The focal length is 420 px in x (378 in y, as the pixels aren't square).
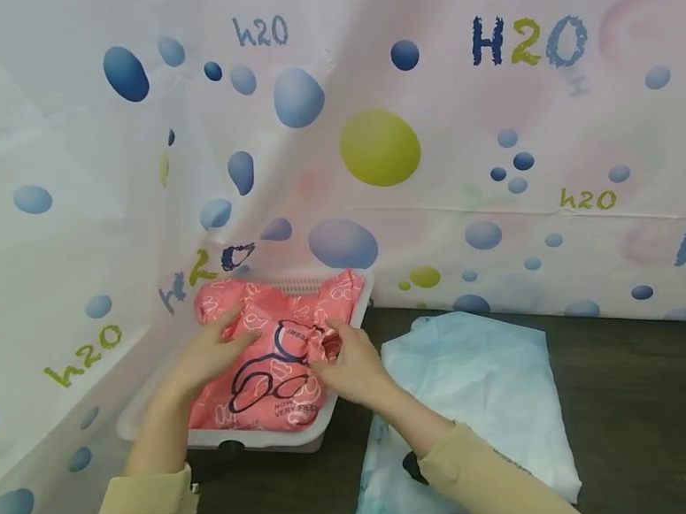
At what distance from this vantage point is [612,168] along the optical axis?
50.0cm

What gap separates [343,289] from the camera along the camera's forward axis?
700 millimetres

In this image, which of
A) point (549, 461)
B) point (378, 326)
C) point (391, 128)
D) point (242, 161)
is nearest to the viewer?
point (549, 461)

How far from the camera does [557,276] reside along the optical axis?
64.2 cm

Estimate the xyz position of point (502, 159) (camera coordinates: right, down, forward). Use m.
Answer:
(0.222, -0.152, 0.546)

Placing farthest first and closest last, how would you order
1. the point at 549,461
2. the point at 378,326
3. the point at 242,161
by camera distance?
the point at 378,326
the point at 242,161
the point at 549,461

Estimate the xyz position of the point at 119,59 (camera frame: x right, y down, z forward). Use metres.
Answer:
(-0.231, -0.233, 0.485)

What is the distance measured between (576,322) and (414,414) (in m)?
0.437

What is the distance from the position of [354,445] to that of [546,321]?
0.391 meters

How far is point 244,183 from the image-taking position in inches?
25.69

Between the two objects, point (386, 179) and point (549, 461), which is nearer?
point (549, 461)

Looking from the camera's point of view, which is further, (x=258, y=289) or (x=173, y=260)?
(x=258, y=289)

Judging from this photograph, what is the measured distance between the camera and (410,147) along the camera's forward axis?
58.0cm

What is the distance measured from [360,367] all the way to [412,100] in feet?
1.245

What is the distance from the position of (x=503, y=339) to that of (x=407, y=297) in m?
0.203

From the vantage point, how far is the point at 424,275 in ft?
2.391

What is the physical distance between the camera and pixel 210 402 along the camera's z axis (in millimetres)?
586

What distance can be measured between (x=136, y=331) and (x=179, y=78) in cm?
35.7

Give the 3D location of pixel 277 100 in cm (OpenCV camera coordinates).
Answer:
(-8.1, -22.0, 54.2)

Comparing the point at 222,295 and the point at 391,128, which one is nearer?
the point at 391,128

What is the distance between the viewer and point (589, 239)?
22.98 inches

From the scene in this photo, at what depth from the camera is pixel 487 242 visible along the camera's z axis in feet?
2.112

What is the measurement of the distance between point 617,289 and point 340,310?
0.458 metres
